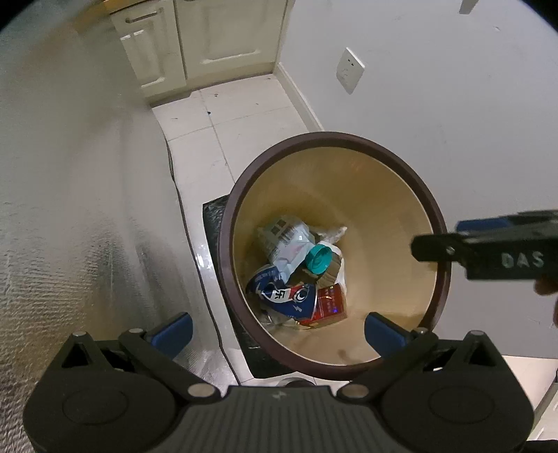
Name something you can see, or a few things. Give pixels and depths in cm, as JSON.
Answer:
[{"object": "foil-covered panel", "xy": [70, 209], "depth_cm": 16.9}, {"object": "bin", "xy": [440, 223], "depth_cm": 25.0}]

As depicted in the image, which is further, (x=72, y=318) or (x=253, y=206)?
(x=253, y=206)

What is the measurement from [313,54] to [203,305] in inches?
30.22

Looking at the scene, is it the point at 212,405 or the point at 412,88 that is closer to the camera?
the point at 212,405

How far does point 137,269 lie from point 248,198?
0.550 feet

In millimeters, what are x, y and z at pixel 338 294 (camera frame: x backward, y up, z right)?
(-412, -65, 97)

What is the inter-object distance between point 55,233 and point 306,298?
30.6 cm

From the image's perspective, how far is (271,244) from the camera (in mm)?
389

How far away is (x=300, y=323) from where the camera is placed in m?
0.40

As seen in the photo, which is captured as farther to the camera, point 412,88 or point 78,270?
point 412,88

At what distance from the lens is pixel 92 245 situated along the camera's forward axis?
0.20m

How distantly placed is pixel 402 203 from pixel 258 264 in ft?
0.73

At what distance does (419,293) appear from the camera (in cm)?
26.9

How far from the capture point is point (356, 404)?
0.06 metres

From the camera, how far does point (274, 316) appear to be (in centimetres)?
38.5

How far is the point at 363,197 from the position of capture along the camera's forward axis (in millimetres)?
336

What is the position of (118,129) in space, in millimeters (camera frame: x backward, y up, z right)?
(-332, 206, -263)

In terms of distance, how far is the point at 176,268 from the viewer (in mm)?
466
